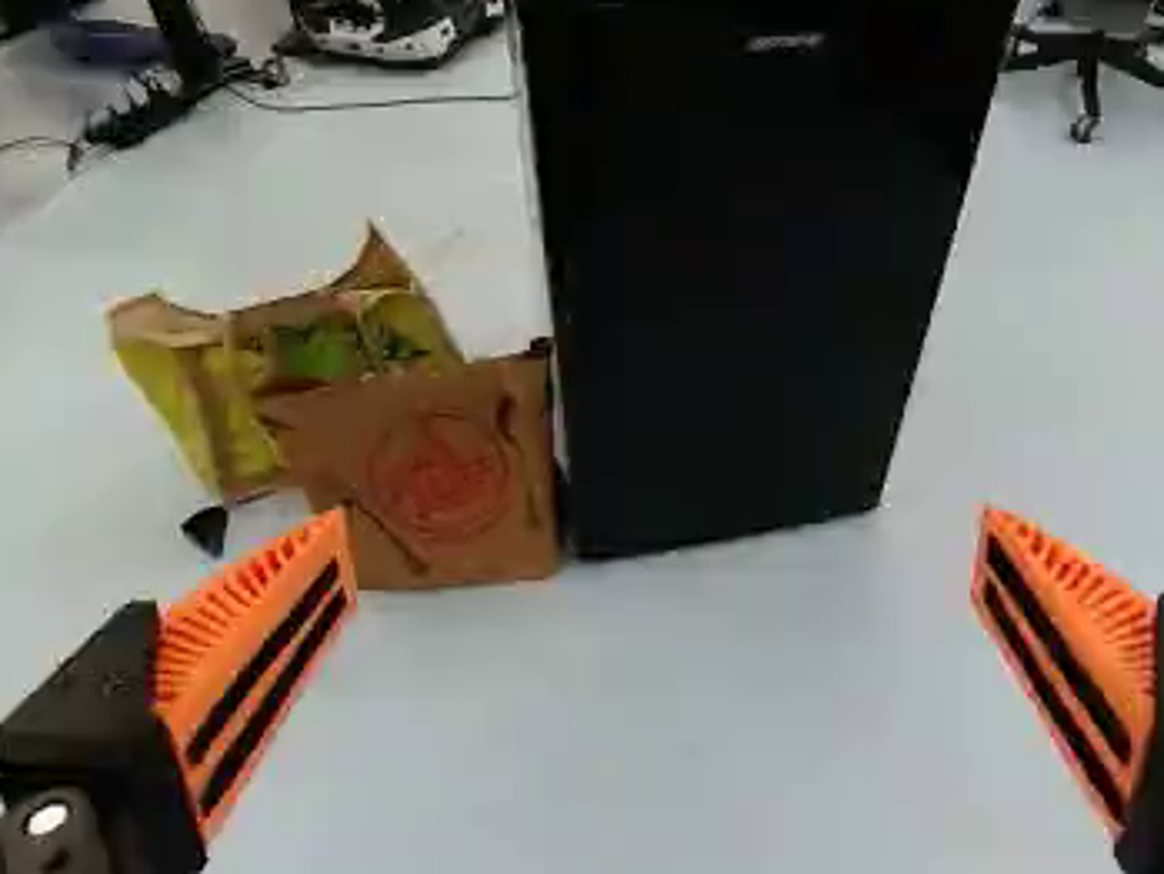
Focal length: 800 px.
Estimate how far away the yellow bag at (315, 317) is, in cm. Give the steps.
True size ≈ 43.1 cm
Opposite edges: (161, 420), (403, 259)
Apparent size = √((403 - 161)² + (420 - 259)²) = 291 px
Distance from the camera = focal length · true size / apparent size = 800 · 43.1 / 291 = 118.5 cm
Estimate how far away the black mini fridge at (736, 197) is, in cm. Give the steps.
True size ≈ 45.2 cm
Opposite edges: (539, 220), (973, 171)
Apparent size = √((973 - 539)² + (220 - 171)²) = 437 px
Distance from the camera = focal length · true size / apparent size = 800 · 45.2 / 437 = 82.7 cm
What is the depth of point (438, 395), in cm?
100.5
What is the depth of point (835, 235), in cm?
84.5
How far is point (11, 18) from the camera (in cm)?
288.1
